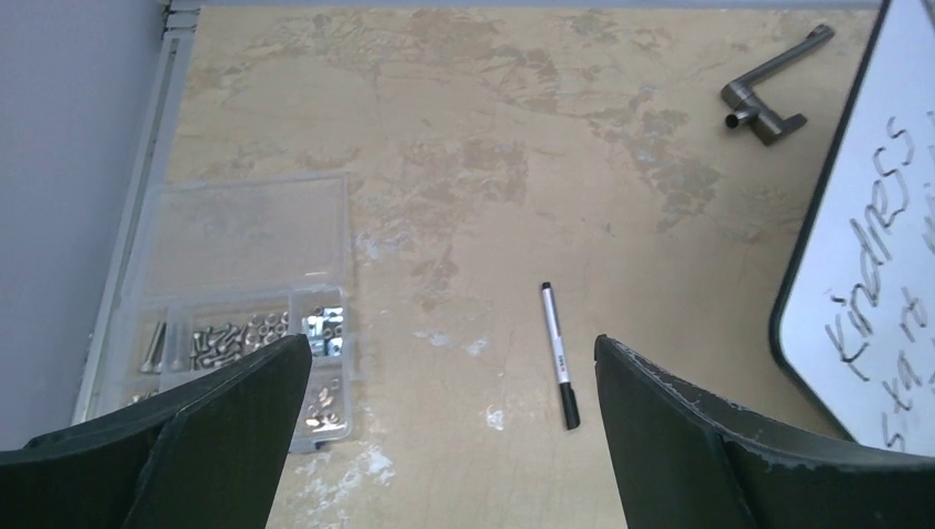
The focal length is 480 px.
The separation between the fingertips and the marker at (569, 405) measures 32.0 cm.
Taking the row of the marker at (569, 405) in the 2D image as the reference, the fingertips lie above it.
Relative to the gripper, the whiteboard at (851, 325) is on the right.
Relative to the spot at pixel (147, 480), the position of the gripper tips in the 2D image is higher.
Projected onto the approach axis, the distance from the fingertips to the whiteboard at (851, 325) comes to 11.0 cm.
